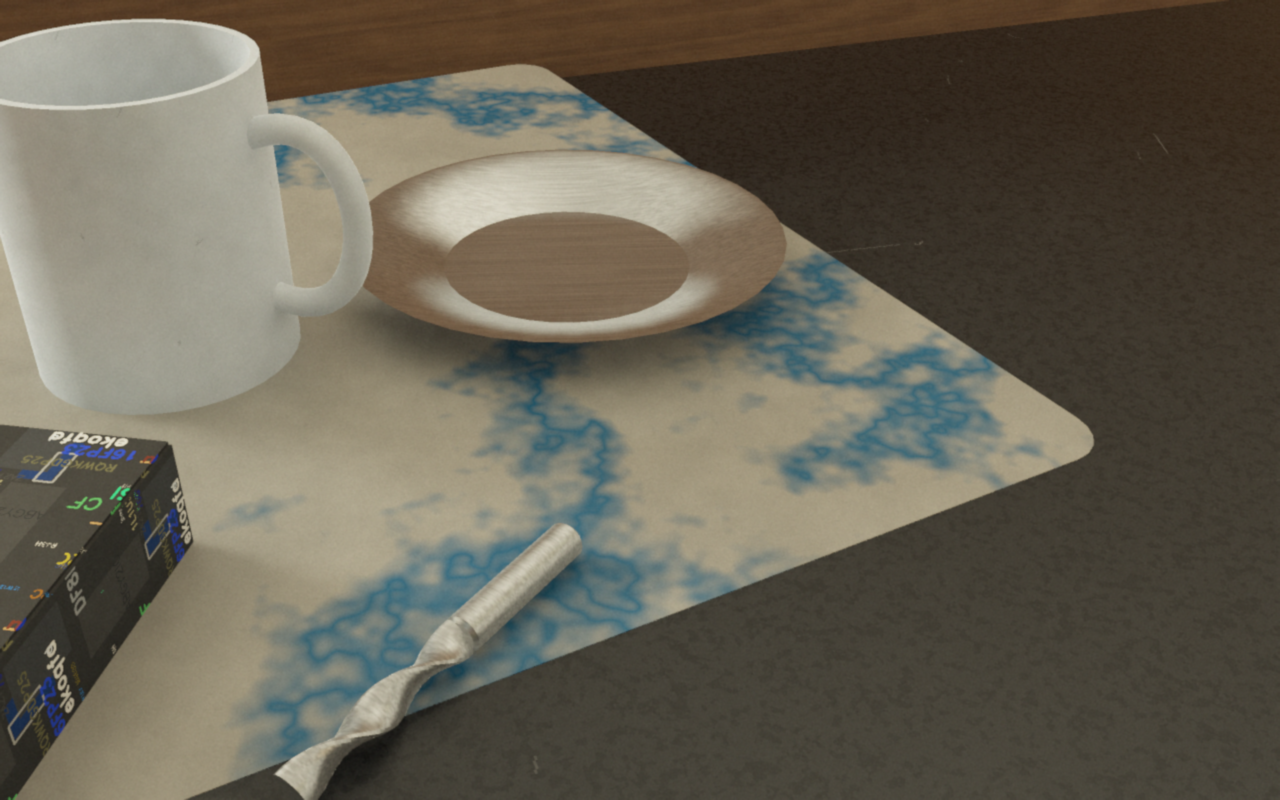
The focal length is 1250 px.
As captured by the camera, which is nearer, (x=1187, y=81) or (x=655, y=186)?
(x=655, y=186)

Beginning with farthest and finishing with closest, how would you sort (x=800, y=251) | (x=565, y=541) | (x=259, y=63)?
(x=800, y=251) → (x=259, y=63) → (x=565, y=541)

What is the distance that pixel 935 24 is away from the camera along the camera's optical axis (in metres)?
1.151

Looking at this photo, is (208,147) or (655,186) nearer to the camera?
(208,147)

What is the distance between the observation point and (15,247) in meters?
0.397

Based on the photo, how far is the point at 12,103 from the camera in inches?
14.36

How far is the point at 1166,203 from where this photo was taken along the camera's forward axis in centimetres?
58.6

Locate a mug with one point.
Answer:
[158,213]

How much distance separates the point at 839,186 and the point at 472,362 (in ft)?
0.751

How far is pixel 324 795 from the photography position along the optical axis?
290 millimetres

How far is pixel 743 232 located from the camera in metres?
0.517

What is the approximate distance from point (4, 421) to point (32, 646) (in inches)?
6.04

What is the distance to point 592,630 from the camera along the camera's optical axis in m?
0.337

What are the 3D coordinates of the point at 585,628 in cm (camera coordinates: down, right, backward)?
(6.2, -1.5, -33.7)

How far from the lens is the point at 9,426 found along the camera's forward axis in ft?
1.148

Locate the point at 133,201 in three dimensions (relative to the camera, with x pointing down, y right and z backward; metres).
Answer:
(-0.060, -0.154, -0.380)

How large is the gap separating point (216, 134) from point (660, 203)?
0.215 m

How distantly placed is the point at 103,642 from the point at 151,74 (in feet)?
0.726
